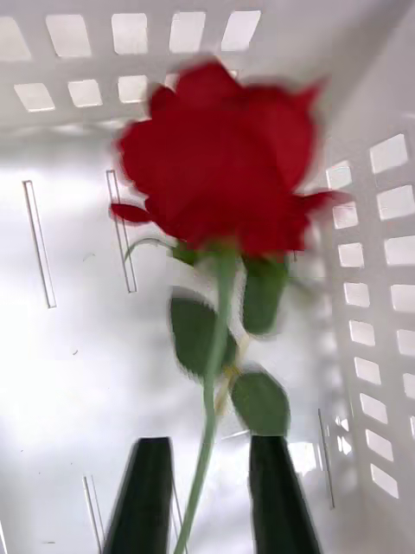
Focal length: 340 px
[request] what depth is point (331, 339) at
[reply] 9.1 inches.
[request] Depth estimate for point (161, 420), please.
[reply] 8.3 inches.
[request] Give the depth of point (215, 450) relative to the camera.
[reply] 8.5 inches.
